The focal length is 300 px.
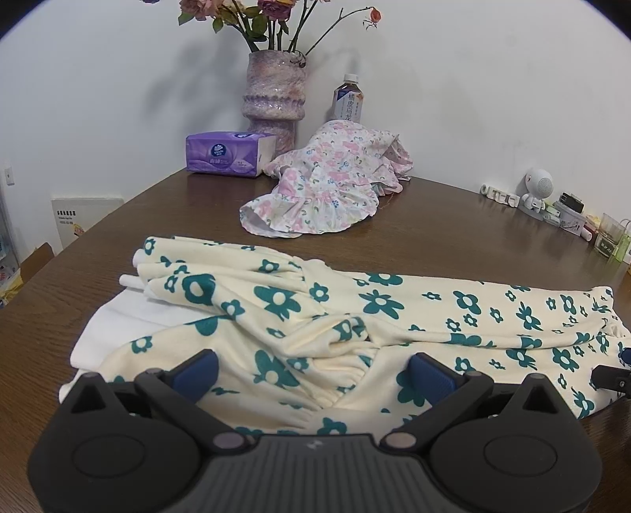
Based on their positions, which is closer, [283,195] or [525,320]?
[525,320]

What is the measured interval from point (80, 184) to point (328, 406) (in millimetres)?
1060

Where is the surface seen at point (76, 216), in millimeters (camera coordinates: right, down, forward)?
(-858, -252, 773)

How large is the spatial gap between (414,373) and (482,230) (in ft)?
1.22

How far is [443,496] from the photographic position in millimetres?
41

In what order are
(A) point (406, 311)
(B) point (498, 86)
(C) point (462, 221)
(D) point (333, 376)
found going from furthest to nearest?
(B) point (498, 86), (C) point (462, 221), (A) point (406, 311), (D) point (333, 376)

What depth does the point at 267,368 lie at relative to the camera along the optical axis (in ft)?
0.47

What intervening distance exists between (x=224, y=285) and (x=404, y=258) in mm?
193

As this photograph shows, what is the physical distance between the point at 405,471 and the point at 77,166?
43.56 inches

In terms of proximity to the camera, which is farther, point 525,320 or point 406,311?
point 525,320

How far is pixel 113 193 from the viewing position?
72.7 cm

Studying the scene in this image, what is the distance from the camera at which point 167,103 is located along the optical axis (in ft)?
1.90

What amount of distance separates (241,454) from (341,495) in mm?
25

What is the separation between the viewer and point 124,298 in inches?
7.19

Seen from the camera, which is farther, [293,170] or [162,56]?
[162,56]

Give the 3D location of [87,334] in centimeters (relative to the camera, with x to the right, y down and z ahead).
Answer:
(-14.4, 3.0, 14.3)

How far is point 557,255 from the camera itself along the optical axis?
0.40 meters

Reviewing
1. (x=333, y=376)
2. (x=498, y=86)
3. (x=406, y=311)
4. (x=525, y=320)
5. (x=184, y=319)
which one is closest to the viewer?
(x=333, y=376)

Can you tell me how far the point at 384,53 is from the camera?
1.620 ft

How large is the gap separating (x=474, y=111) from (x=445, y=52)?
162 mm

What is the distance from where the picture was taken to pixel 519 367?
16.5 centimetres

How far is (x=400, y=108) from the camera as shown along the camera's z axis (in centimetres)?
56.6

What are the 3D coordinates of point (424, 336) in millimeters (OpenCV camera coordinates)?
(64, 29, 164)
